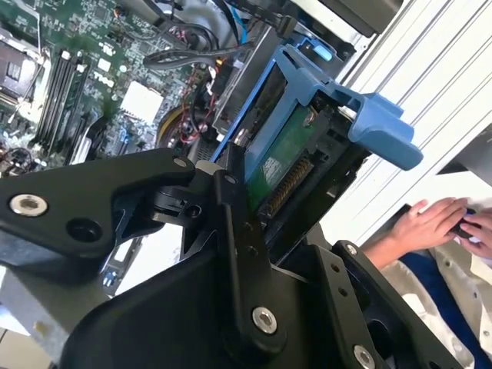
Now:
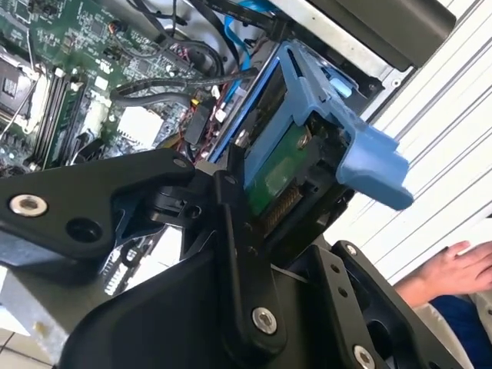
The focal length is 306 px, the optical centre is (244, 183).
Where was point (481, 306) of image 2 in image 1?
[440, 259]
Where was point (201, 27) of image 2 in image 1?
[194, 12]
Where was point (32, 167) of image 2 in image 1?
[37, 148]
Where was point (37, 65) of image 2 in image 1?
[42, 49]
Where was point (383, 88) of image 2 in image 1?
[355, 51]
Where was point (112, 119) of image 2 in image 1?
[114, 99]
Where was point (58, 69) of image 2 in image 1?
[64, 52]
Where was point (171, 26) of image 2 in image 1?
[169, 11]
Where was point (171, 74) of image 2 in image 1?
[170, 55]
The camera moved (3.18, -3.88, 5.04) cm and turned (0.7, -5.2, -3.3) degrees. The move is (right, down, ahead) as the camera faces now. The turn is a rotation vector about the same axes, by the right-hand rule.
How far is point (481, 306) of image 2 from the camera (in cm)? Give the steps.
In image 1: (440, 259)
Lens distortion: small
Without the rotation = (440, 259) rotated by (-0.7, 5.2, 3.3) degrees = (477, 281)
Parallax in y = 281 - 306 = -25 px
Pixels from centre = 281 - 183 = 98 px
Depth = (focal length * move down - pixels from centre * move ahead) / parallax = (306 * (-3.88) - 98 * 5.04) / (-25) = (-1187.28 - 493.92) / (-25) = -1681.2 / (-25) = 67.2 cm
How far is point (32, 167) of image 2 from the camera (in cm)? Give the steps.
In image 1: (37, 148)
Lens distortion: small
Without the rotation = (37, 148) rotated by (-0.7, 5.2, 3.3) degrees = (78, 143)
Parallax in x = 78 - 32 = 46 px
Pixels from centre = 78 - 244 = -166 px
Depth = (focal length * move right - pixels from centre * move ahead) / parallax = (306 * 3.18 - (-166) * 5.04) / 46 = (973.08 - (-836.64)) / 46 = 1809.72 / 46 = 39.3 cm
